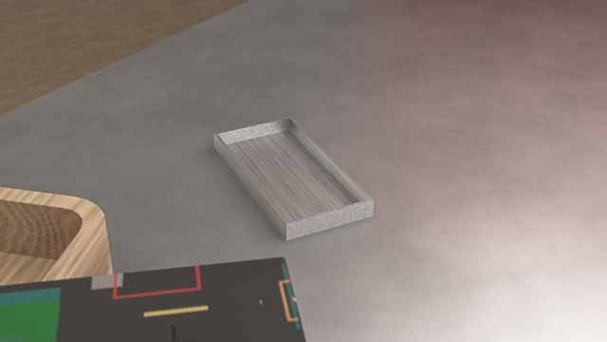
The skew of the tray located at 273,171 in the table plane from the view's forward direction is 26 deg.
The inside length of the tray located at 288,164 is 0.09m.
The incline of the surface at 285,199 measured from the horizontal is 0 deg.
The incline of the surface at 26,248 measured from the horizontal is 90 deg.
